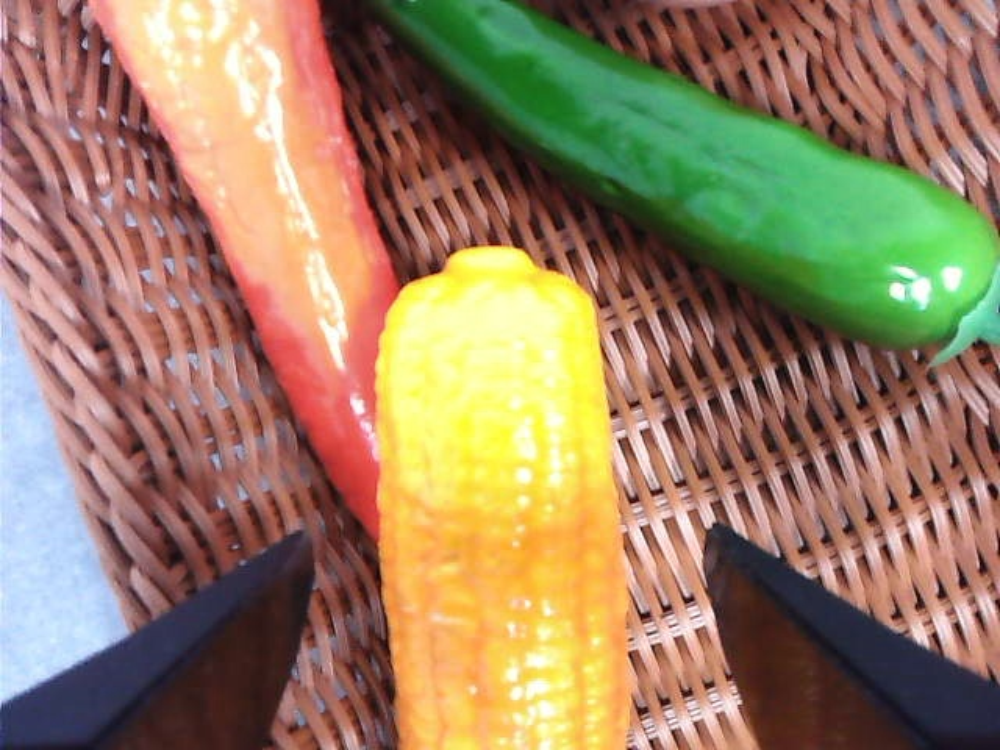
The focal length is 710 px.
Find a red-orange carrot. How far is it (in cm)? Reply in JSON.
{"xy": [274, 202], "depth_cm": 13.9}
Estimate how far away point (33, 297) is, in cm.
13.5
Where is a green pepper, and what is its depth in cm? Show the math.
Location: (703, 174)
Opposite edges: (659, 228), (716, 96)
Size in the image = sqrt((716 - 659)^2 + (228 - 96)^2) = 144 px
True size ≈ 2.8 cm
Distance = focal length * true size / size in the image = 710 * 2.8 / 144 = 13.8 cm
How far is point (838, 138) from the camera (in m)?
0.157
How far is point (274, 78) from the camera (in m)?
0.136
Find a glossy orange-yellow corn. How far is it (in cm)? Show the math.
Location: (500, 516)
Opposite edges: (378, 505), (617, 495)
Size in the image = sqrt((617 - 378)^2 + (505 - 495)^2) = 239 px
True size ≈ 4.5 cm
Distance = focal length * true size / size in the image = 710 * 4.5 / 239 = 13.4 cm
